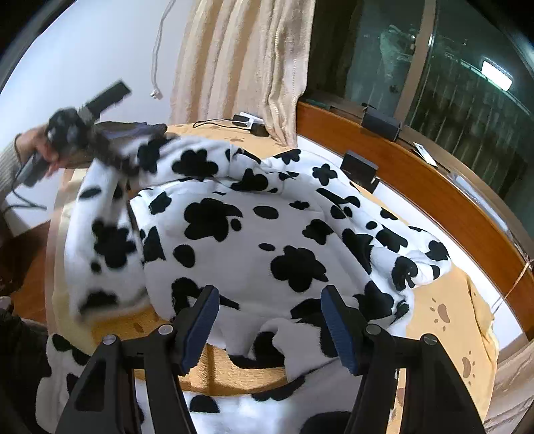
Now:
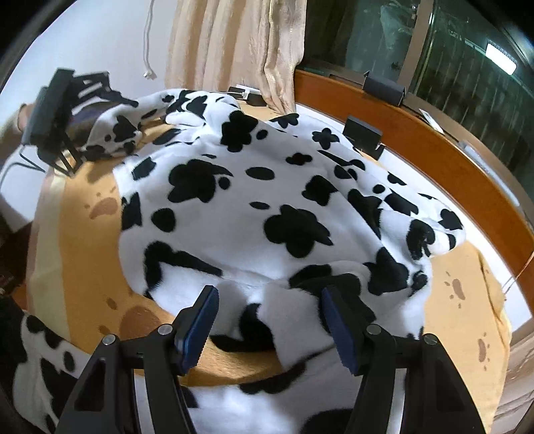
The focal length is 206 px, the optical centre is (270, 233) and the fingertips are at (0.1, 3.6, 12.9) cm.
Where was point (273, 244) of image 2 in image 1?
[278, 281]
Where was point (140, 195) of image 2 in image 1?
[158, 230]
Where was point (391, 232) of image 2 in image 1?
[380, 267]
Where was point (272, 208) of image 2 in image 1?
[278, 249]
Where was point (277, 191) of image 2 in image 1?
[281, 231]
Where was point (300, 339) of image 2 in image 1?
[301, 358]
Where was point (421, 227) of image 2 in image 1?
[404, 264]
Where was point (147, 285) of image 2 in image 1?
[174, 314]
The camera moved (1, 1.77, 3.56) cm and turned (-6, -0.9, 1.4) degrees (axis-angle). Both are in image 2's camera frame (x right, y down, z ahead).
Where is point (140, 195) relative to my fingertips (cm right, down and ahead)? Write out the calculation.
Match in image 1: (158, 230)
Lens distortion: too large to triangulate
Estimated depth ≈ 17.5 cm
Right of the camera ≈ -13.1 cm
Down from the camera ≈ -3.8 cm
Offset = (right, down, depth) − fingertips = (-13.1, -3.8, 17.5) − (0.1, 3.6, 12.9) = (-13.2, -7.4, 4.6) cm
Would closing now pinch that exact spot? no
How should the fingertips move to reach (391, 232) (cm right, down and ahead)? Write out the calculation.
Match in image 1: (380, 267)
Lens distortion: too large to triangulate
Estimated depth ≈ 19.6 cm
Right of the camera ≈ 13.3 cm
Down from the camera ≈ -0.1 cm
Offset = (right, down, depth) − fingertips = (13.3, -0.1, 19.6) − (0.1, 3.6, 12.9) = (13.2, -3.7, 6.7) cm
Would closing now pinch that exact spot? no
